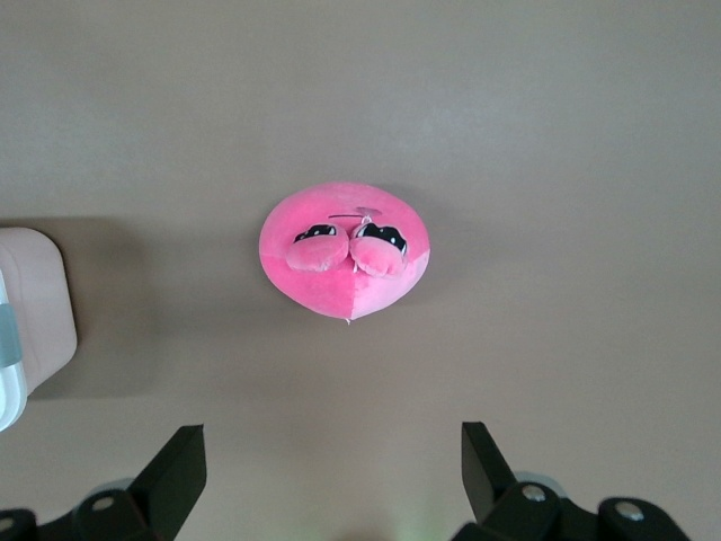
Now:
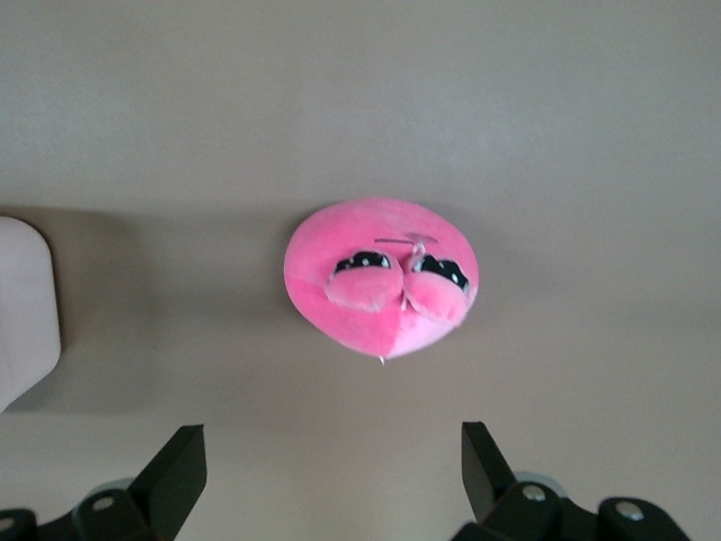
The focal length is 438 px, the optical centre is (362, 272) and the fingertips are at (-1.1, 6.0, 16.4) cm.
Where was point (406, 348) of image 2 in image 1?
[365, 307]
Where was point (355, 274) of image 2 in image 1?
[307, 242]
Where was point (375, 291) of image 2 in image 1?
[323, 254]
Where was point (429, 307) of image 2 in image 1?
[371, 264]
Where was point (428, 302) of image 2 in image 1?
[369, 261]
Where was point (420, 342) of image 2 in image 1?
[376, 300]
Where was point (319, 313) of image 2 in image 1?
[289, 284]
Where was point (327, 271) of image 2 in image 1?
[288, 244]
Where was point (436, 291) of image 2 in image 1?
[375, 251]
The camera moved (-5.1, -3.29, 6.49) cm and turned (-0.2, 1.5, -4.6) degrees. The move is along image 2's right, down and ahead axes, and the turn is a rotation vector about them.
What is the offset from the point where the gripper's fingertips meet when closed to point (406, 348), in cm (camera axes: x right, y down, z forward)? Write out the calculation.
Match in image 1: (365, 307)
Lens distortion: small
With the camera's turn undone = (365, 307) rotated by (0.2, -1.5, 4.6) degrees = (351, 305)
Shift in x = 351 - 406 = -55 px
Pixels from centre = 351 - 362 = -11 px
Depth = (focal length * move right - pixels from centre * move ahead) / shift = (438 * (-5.1) - (-11) * 6.49) / (-55) = (-2233.8 - (-71.39)) / (-55) = -2162.41 / (-55) = 39.3 cm
Right of the camera = (x - centre x) * depth / focal length = (406 - 362) * 39.3 / 438 = 3.9 cm
Down from the camera = (y - centre y) * depth / focal length = (348 - 272) * 39.3 / 438 = 6.8 cm
Offset = (right, down, depth) - fingertips = (3.9, 6.8, 39.3) - (-1.1, 6.0, 16.4) = (5.0, 0.8, 22.9) cm
Between the fingers? no
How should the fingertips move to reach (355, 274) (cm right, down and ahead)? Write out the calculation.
Match in image 1: (307, 242)
Lens distortion: small
With the camera's turn undone = (307, 242) rotated by (0.2, -1.5, 4.6) degrees = (298, 236)
Shift in x = 298 - 355 = -57 px
Pixels from centre = 298 - 362 = -64 px
Depth = (focal length * move right - pixels from centre * move ahead) / shift = (438 * (-5.1) - (-64) * 6.49) / (-57) = (-2233.8 - (-415.36)) / (-57) = -1818.44 / (-57) = 31.9 cm
Right of the camera = (x - centre x) * depth / focal length = (355 - 362) * 31.9 / 438 = -0.5 cm
Down from the camera = (y - centre y) * depth / focal length = (274 - 272) * 31.9 / 438 = 0.1 cm
Offset = (right, down, depth) - fingertips = (-0.5, 0.1, 31.9) - (-1.1, 6.0, 16.4) = (0.6, -5.9, 15.5) cm
Between the fingers? no
